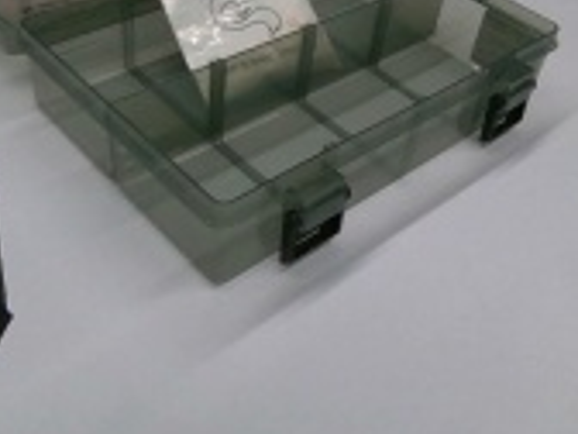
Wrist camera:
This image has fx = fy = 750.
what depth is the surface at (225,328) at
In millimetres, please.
Roughly 247 millimetres
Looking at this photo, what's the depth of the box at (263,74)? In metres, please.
Roughly 0.307 metres
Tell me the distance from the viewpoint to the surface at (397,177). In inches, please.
Roughly 12.0 inches
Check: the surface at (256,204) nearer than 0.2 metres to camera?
No
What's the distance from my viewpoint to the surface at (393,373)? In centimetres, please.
Roughly 24.1 centimetres
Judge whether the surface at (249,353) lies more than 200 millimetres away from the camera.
Yes
